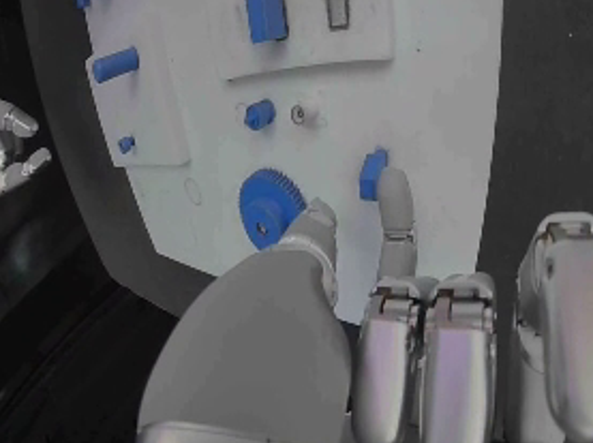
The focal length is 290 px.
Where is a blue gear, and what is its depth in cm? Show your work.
Position in the image: (268, 200)
Edge pixels: (244, 227), (290, 181)
Span in the image = √((290 - 244)² + (227 - 181)²) = 65 px
Physical span ≈ 4.7 cm
Depth = focal length · physical span / span in the image = 290 · 4.7 / 65 = 21.0 cm
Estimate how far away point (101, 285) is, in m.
1.06
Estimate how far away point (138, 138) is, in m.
0.24
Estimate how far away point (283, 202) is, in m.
0.20
